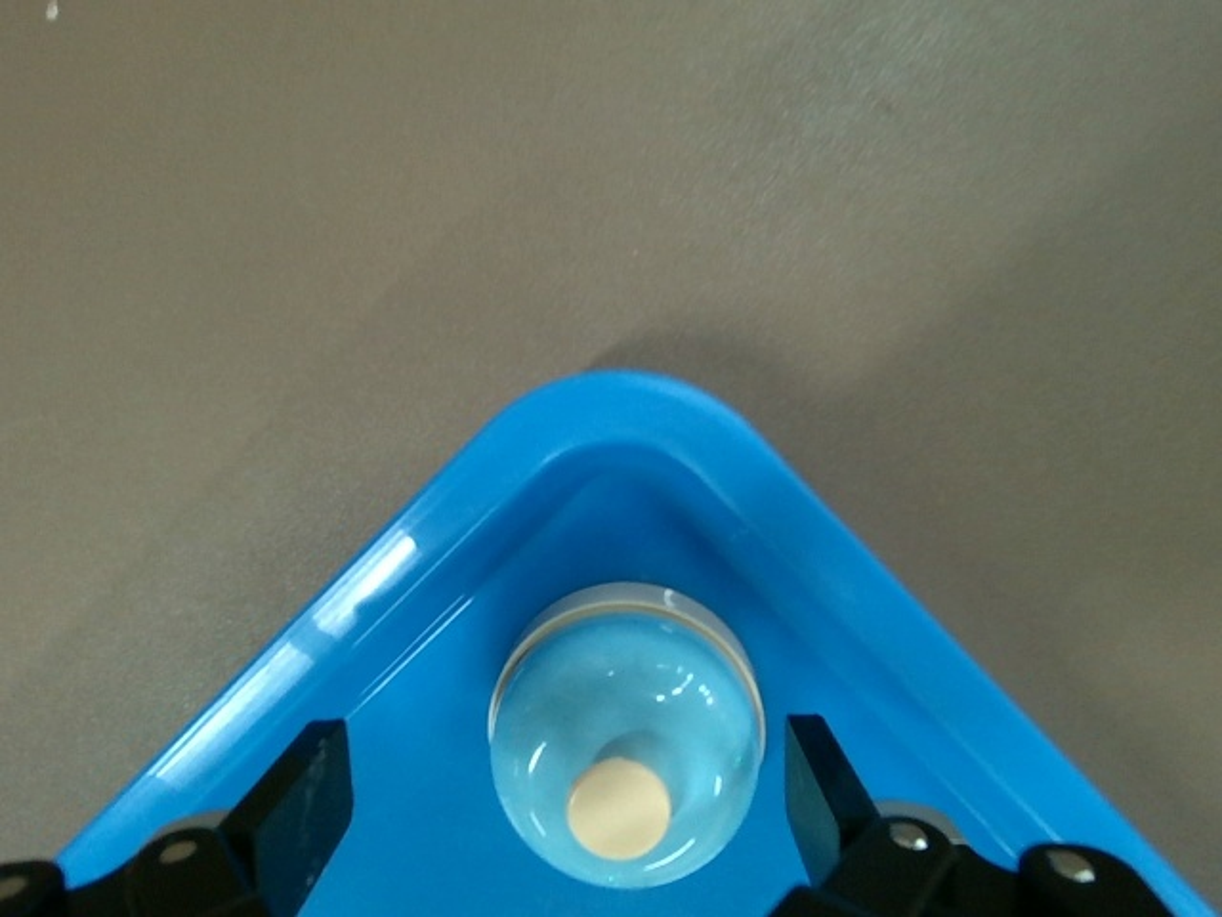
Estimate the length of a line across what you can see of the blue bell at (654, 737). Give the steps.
True span ≈ 5.8 cm
Edges: (490, 724), (762, 747)
Span in pixels = √((762 - 490)² + (747 - 724)²) = 273 px
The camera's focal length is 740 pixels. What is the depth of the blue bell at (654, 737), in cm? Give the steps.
Distance from the camera = focal length · true span / span in pixels = 740 · 5.8 / 273 = 15.7 cm
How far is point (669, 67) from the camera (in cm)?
16.3
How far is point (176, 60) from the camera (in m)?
0.169
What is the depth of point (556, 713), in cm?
14.8
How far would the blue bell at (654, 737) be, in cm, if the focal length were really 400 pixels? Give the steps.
Distance from the camera = focal length · true span / span in pixels = 400 · 5.8 / 273 = 8.5 cm
